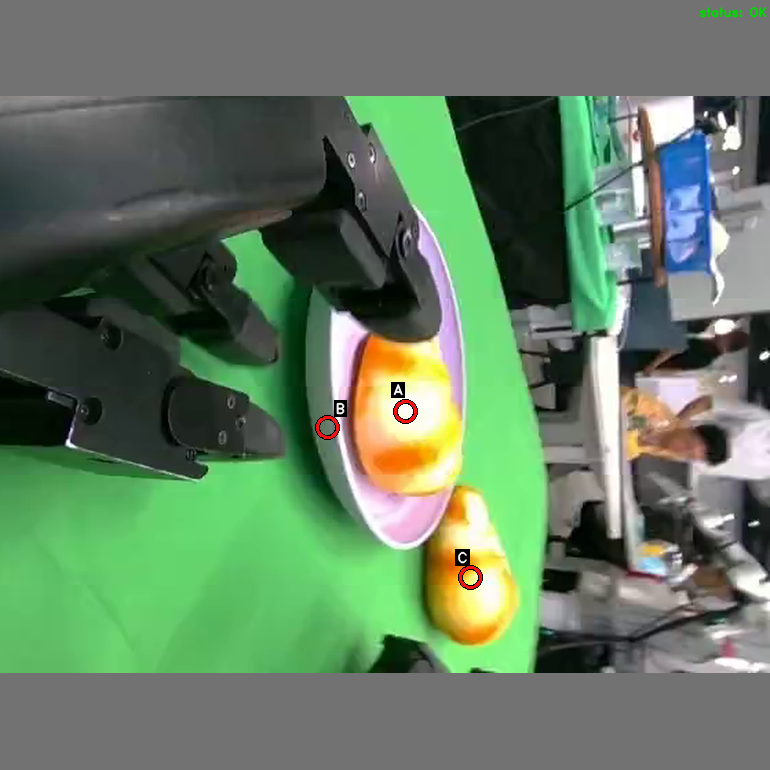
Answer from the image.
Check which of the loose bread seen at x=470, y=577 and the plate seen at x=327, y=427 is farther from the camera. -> The loose bread.
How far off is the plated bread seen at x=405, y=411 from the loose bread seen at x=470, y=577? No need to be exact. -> 0.15m.
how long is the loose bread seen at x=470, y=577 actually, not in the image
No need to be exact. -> 0.10m.
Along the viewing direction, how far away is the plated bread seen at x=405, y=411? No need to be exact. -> 0.27m.
